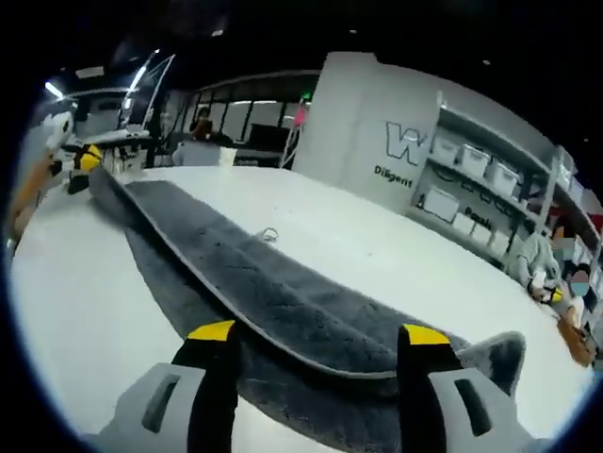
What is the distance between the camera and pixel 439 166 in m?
1.97

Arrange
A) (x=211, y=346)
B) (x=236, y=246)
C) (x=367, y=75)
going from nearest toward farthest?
(x=211, y=346) < (x=236, y=246) < (x=367, y=75)

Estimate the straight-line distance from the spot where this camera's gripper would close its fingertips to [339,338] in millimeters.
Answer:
55

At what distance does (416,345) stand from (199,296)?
0.18 metres

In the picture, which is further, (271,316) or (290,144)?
(290,144)

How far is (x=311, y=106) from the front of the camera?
2.39m

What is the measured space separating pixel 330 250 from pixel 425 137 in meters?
2.49

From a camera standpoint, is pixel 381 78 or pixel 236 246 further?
pixel 381 78

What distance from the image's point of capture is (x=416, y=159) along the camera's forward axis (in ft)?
6.96

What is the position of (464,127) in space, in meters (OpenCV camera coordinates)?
(1.662, -1.166, 1.460)

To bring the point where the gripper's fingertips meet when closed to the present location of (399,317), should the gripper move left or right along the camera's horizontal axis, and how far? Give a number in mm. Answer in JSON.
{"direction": "right", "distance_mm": 97}

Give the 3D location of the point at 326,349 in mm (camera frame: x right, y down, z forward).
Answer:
(12, 97, 149)

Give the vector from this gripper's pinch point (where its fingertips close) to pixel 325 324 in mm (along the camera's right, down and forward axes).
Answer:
(1, 29, 47)

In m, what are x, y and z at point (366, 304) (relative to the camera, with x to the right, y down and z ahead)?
(0.065, 0.085, 0.227)

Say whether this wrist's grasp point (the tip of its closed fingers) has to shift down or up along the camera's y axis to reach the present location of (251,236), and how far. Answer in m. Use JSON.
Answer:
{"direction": "up", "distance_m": 0.053}

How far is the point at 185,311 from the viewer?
0.14 metres

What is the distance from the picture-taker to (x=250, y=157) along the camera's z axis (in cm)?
230.8

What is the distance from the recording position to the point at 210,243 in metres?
0.24

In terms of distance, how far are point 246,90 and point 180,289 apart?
490.6cm

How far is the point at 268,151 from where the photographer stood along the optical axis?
2.54 m

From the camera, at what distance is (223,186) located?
50.5 cm

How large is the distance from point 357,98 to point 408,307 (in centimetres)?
268.8

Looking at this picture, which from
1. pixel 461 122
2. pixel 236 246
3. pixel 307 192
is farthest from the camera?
pixel 461 122

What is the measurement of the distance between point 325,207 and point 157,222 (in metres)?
0.44

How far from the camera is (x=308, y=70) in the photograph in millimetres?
2694

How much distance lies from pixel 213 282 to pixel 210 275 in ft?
0.04

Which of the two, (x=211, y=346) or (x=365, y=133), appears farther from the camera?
(x=365, y=133)
